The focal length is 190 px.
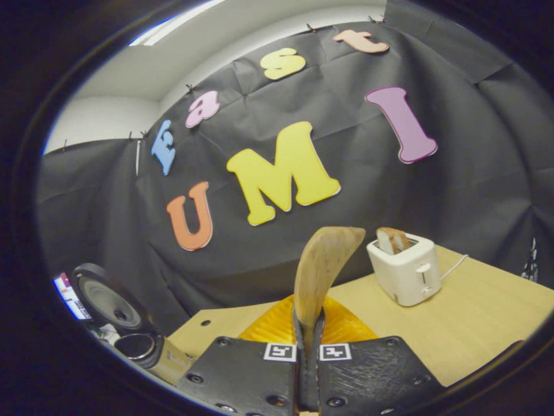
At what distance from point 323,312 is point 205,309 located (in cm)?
101.6

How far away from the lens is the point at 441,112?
0.390m

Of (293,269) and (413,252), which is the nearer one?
(413,252)

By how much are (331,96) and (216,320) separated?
1.085 meters

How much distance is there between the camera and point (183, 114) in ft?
2.994

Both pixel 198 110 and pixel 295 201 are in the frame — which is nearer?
pixel 295 201

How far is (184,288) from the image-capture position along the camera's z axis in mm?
879

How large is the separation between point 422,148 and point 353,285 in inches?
22.42

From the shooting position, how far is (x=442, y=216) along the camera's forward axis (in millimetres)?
452

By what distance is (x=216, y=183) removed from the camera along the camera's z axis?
2.533 ft

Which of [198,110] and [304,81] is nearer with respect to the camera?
[304,81]

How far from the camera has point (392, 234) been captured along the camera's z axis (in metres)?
0.404

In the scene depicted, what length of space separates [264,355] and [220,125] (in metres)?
0.915

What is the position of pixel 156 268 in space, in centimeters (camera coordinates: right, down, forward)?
(-77.8, 39.7, 94.9)

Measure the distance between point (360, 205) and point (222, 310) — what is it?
0.782 meters

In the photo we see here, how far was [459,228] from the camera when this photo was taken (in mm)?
419

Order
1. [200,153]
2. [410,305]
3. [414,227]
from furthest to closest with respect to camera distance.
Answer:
[200,153] → [414,227] → [410,305]

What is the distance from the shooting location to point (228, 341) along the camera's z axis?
65 millimetres

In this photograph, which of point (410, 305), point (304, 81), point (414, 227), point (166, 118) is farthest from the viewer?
point (166, 118)

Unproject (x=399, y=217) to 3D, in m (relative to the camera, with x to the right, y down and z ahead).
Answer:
(0.381, 0.026, 0.502)

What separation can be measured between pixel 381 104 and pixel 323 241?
2.116ft

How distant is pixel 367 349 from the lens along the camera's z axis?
0.169 feet

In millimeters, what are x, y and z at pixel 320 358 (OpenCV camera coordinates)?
(15, 69, 52)
